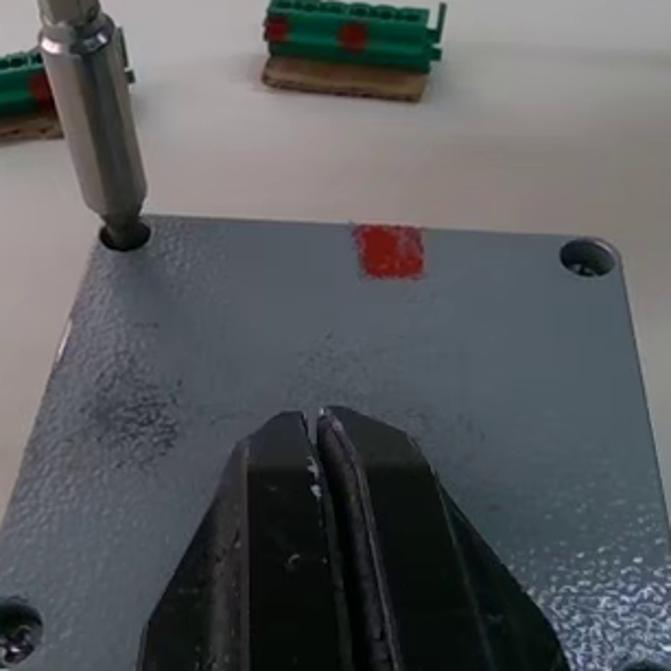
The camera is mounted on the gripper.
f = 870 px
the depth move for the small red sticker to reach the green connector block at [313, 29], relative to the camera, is farther
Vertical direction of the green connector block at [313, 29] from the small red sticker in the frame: up
